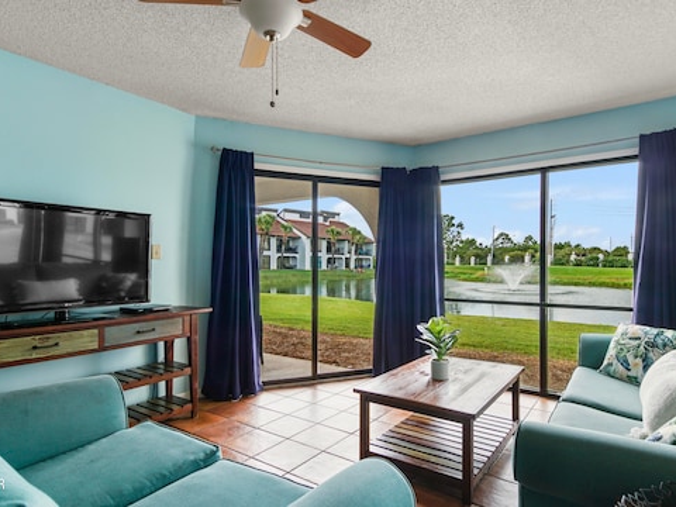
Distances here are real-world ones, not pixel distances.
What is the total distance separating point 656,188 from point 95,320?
3977mm

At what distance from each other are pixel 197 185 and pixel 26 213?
1.35 m

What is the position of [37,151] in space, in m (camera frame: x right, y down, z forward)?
(-1.91, -0.66, 2.77)

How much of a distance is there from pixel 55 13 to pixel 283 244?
2456 millimetres

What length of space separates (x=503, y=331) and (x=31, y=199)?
4.54 m

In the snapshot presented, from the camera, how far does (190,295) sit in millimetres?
3680

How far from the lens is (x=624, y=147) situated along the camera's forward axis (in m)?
3.09

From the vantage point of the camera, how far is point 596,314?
130 inches

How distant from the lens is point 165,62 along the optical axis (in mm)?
2670

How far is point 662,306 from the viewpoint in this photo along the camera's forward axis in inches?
110

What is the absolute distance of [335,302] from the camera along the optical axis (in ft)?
14.6

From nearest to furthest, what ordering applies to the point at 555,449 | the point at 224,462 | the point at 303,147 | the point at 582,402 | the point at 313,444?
the point at 555,449
the point at 224,462
the point at 582,402
the point at 313,444
the point at 303,147

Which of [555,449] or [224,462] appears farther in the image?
[224,462]

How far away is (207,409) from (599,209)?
385 centimetres

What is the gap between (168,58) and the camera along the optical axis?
262 cm

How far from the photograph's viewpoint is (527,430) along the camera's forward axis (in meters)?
1.39

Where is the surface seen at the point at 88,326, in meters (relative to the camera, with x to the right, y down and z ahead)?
(-1.50, 0.44, 2.58)

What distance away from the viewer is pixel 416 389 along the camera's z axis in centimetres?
233

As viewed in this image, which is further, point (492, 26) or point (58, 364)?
point (58, 364)

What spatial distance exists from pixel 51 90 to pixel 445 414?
3.17m

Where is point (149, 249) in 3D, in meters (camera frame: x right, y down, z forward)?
(-1.38, -0.03, 3.12)

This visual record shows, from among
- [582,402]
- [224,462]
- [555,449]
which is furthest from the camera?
[582,402]

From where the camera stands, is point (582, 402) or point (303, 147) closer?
point (582, 402)
